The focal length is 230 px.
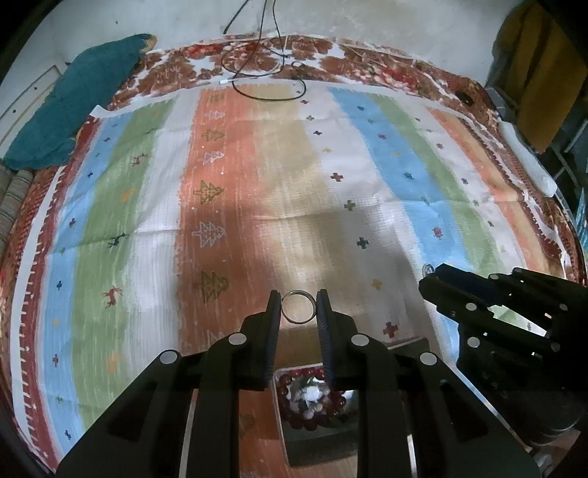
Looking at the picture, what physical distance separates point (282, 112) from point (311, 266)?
0.320m

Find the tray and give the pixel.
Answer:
[320,441]

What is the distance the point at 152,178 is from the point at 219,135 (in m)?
0.136

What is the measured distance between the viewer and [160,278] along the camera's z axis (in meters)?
0.221

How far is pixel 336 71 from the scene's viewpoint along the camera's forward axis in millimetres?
544

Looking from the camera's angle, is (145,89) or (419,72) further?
(419,72)

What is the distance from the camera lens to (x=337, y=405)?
0.179m

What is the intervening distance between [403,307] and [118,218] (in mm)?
402

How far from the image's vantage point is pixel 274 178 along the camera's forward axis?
1.031 ft

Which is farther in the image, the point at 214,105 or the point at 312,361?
the point at 214,105

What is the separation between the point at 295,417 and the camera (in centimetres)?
17.0

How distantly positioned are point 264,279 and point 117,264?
0.194m

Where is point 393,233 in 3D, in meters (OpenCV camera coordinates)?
(0.130, -0.012, 0.290)

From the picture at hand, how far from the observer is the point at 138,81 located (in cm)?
42.9

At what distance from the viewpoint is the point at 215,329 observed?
0.204m

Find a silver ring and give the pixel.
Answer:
(298,307)

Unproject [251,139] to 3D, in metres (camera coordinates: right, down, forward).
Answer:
(-0.078, -0.174, 0.348)

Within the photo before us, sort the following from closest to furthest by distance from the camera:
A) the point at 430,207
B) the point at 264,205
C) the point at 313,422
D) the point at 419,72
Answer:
the point at 313,422 < the point at 264,205 < the point at 430,207 < the point at 419,72

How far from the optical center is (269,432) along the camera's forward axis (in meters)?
0.161
